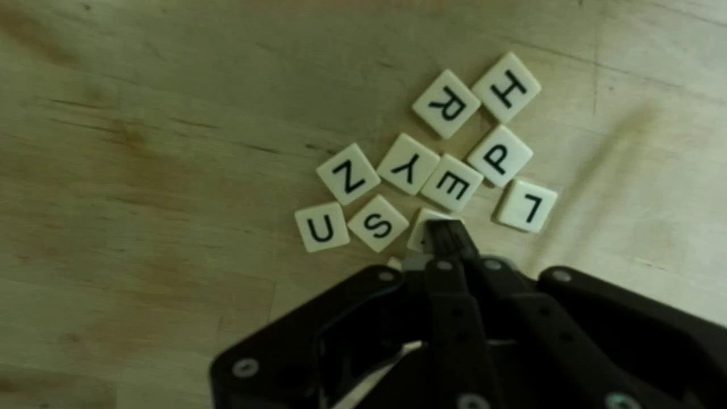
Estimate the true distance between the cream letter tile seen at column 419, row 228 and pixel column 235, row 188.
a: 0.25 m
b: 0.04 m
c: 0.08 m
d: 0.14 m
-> c
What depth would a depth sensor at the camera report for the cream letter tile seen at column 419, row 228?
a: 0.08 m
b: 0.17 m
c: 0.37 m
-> b
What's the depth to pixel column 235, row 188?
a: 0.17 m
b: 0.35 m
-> a
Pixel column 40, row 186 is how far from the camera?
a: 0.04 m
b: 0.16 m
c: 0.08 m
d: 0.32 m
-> b
